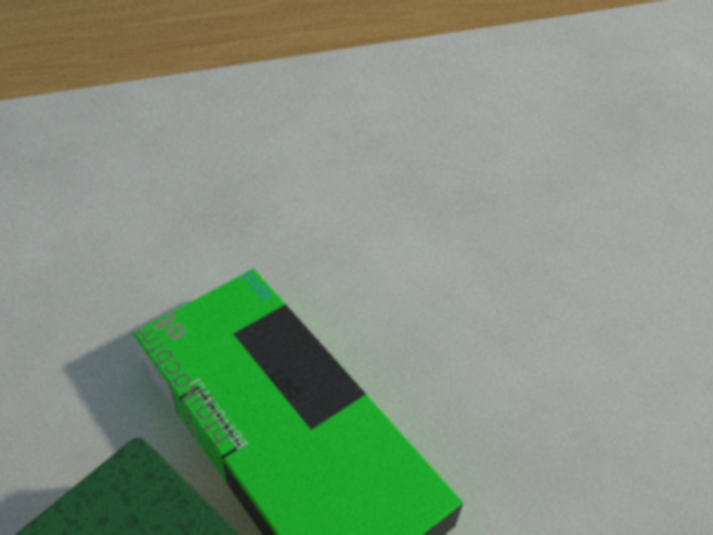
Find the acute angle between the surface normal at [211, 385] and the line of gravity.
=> 0 deg
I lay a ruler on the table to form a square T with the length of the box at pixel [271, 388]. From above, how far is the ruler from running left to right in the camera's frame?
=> 41 deg
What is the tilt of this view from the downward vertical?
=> 41 deg
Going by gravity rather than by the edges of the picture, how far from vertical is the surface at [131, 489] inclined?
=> 90 deg
